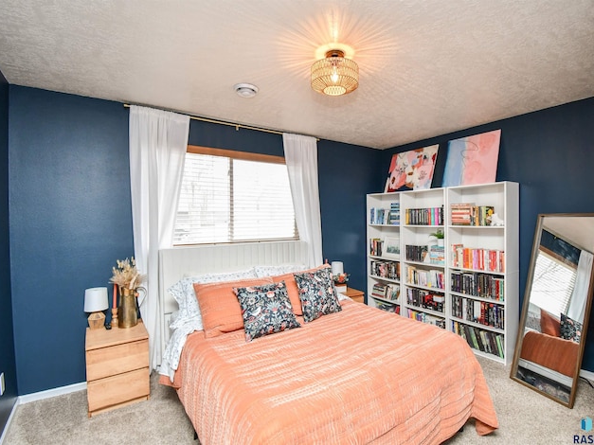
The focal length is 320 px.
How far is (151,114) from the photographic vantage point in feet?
9.91

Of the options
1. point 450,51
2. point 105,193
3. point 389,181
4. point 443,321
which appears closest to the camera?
point 450,51

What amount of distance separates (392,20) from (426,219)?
2.73 meters

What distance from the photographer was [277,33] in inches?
72.5

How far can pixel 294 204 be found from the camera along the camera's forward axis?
3.88 m

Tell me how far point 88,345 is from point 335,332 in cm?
184

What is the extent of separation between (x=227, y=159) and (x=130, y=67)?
4.64 feet

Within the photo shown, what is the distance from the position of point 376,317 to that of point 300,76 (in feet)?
6.68

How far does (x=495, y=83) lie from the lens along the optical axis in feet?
8.29

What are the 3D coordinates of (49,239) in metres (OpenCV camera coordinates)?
(-2.06, 0.14, 2.67)

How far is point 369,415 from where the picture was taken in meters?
1.58

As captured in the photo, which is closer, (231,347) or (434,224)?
(231,347)

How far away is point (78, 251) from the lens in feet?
9.12

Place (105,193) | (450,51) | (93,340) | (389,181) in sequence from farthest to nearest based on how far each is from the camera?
1. (389,181)
2. (105,193)
3. (93,340)
4. (450,51)

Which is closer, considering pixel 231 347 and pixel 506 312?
pixel 231 347

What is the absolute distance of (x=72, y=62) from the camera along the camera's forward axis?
219 centimetres

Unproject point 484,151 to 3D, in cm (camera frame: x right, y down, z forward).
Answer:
(210, -80, 357)

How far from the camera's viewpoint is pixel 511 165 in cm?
344

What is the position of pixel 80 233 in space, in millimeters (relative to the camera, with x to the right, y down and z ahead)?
(-1890, 95, 2792)

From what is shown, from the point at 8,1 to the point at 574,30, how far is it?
9.85ft

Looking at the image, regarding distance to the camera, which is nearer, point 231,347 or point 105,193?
point 231,347

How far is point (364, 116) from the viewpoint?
3317 mm

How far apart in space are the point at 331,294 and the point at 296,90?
180 cm
